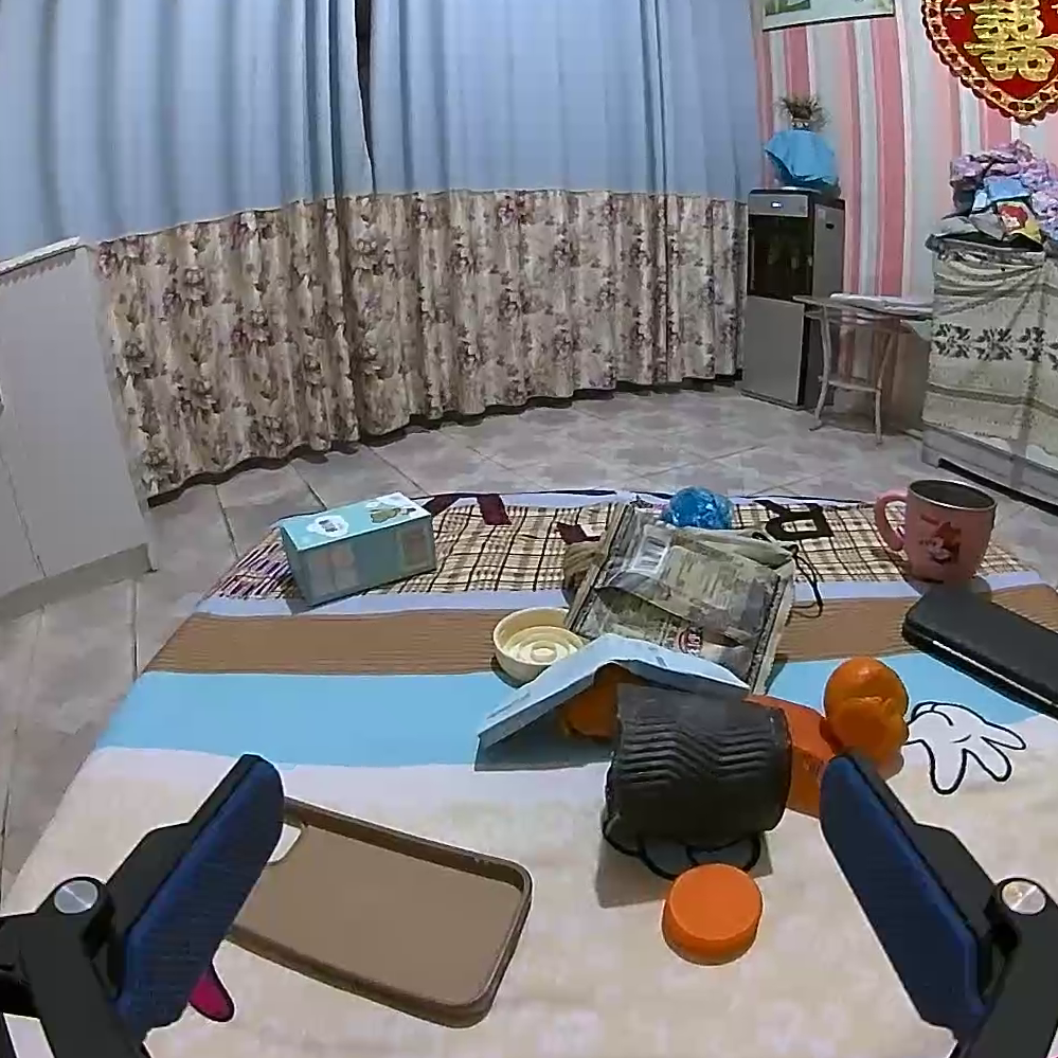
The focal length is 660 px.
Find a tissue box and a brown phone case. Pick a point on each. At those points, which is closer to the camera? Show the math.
Tissue box: at (374, 541), depth ≈ 48.2 cm
Brown phone case: at (415, 924), depth ≈ 23.8 cm
Depths: 23.8 < 48.2
Closer: brown phone case
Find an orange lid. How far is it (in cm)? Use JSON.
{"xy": [715, 904], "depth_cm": 23.0}
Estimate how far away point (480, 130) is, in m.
2.117
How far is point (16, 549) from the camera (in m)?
1.333
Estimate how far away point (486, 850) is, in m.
0.276
